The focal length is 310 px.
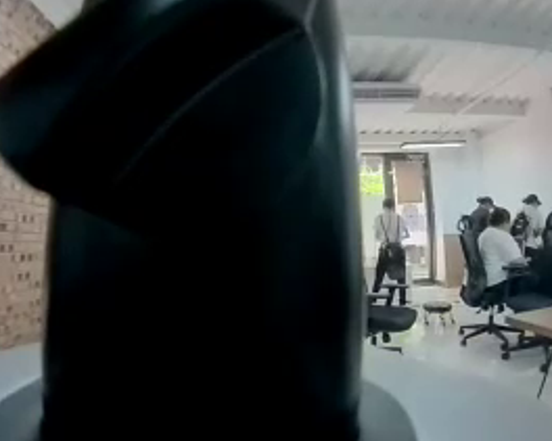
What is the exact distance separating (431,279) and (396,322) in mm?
3054

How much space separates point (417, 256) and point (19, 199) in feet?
15.390

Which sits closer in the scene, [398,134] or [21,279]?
[21,279]

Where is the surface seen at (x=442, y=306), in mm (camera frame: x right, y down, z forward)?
(1625, 858, 3024)

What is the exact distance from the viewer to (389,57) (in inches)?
107.31

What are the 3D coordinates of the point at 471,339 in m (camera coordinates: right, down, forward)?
(1.647, 1.024, 2.514)

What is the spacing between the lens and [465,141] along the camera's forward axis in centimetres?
443.0

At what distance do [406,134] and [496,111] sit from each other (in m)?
1.262

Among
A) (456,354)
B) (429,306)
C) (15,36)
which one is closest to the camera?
(15,36)

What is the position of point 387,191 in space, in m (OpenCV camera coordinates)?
(1.574, -0.381, 4.418)

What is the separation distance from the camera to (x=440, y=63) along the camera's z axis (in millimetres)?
2833

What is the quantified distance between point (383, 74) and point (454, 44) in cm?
93.4

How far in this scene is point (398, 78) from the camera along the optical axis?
3134mm

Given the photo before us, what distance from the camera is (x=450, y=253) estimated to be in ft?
15.043

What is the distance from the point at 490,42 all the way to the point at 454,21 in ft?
1.120

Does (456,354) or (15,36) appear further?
(456,354)

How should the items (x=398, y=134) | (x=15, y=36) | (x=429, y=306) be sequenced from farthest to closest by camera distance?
(x=398, y=134) → (x=429, y=306) → (x=15, y=36)

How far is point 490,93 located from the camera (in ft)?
11.384

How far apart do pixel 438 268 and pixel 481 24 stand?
346.0 centimetres

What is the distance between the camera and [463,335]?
8.620ft

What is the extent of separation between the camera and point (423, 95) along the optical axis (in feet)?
11.723

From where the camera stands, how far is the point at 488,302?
95.74 inches

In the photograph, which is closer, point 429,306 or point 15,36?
point 15,36
